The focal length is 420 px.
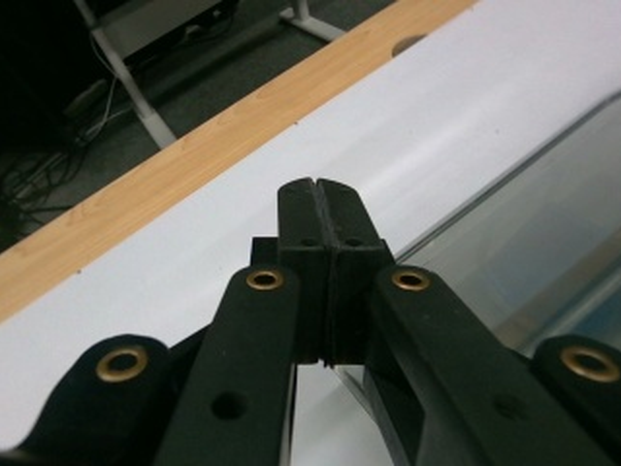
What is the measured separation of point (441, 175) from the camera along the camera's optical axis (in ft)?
0.920

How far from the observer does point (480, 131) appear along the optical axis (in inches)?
11.73

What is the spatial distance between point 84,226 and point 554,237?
0.348 metres

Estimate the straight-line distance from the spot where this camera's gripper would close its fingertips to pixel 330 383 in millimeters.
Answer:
127

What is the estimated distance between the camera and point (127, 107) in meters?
1.664

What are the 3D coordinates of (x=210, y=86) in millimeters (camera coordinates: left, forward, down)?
(401, 1658, -585)

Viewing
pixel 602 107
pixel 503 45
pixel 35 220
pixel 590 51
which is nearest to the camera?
pixel 602 107

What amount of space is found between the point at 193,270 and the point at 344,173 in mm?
124

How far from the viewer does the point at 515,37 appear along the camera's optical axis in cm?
35.2

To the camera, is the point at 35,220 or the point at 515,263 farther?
the point at 35,220

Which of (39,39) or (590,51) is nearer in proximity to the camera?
(590,51)

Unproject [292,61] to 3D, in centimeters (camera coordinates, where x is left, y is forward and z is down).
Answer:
(7.4, 164.4, -67.2)

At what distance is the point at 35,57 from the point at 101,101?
0.919 ft

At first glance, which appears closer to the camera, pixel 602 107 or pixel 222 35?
pixel 602 107

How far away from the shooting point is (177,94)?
1.675 m

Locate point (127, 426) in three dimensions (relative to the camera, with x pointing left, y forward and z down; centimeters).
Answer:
(2.3, 5.0, 2.4)

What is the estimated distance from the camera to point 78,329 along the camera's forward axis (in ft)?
0.870

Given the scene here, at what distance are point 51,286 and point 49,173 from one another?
1479mm

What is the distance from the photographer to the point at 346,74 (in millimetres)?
404

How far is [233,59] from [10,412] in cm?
173.3

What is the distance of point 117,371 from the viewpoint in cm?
5.9

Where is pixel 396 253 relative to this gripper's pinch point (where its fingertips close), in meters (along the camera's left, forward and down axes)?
(-0.047, 0.139, 0.010)

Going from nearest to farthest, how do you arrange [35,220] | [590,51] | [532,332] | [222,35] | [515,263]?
[532,332] < [515,263] < [590,51] < [35,220] < [222,35]

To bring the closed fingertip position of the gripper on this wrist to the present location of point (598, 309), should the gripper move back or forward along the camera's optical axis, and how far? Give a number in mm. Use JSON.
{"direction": "forward", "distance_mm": 97}

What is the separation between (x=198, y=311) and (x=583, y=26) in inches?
14.32

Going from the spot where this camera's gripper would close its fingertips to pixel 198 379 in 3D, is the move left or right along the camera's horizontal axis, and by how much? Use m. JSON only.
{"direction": "left", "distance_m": 0.018}

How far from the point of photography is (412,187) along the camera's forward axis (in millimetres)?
280
